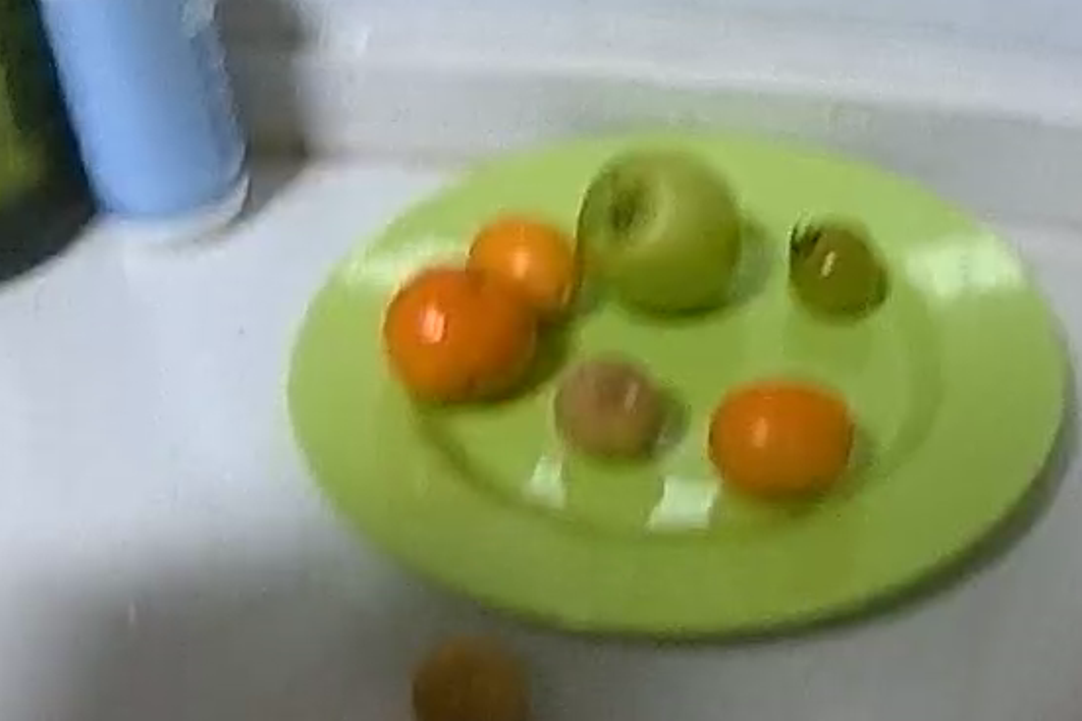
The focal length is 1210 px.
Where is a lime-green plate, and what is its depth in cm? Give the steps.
Location: (955, 374)
Edge pixels: (291, 387), (1067, 387)
Size in the image = 1067 − 291 = 776 px
True size ≈ 21.6 cm
Distance from the camera = focal length × true size ÷ size in the image = 1210 × 21.6 ÷ 776 = 33.7 cm
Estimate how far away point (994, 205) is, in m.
0.417
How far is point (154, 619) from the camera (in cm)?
29.4
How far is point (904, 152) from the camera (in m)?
0.413
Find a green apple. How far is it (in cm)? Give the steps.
Location: (660, 222)
Edge pixels: (578, 232), (743, 232)
Size in the image = 743 − 578 = 165 px
True size ≈ 4.8 cm
Distance from the camera = focal length × true size ÷ size in the image = 1210 × 4.8 ÷ 165 = 35.2 cm
